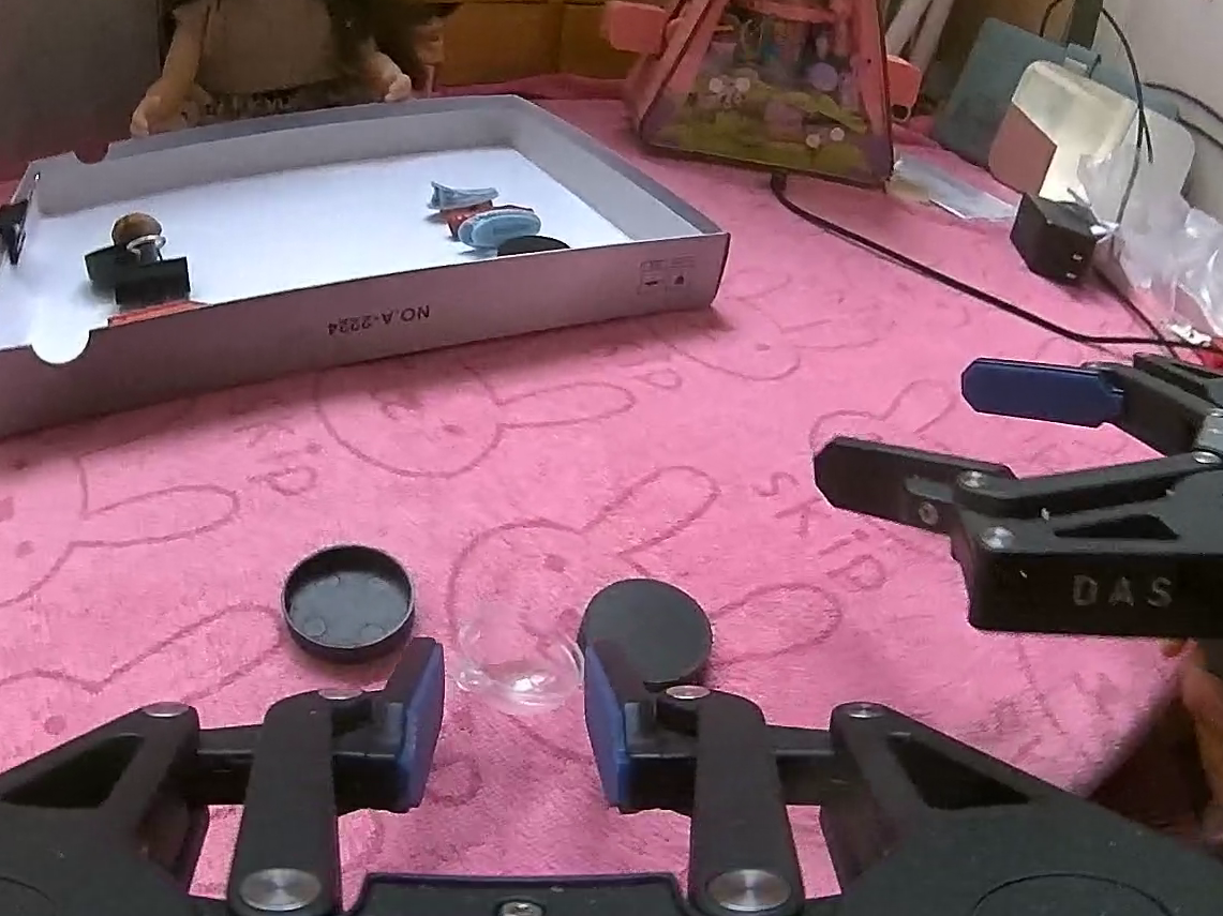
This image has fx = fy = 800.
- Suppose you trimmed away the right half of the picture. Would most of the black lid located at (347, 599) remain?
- Yes
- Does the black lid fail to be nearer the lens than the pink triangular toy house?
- No
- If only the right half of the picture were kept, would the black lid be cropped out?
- Yes
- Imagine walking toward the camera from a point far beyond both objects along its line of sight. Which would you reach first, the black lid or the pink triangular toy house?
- The pink triangular toy house
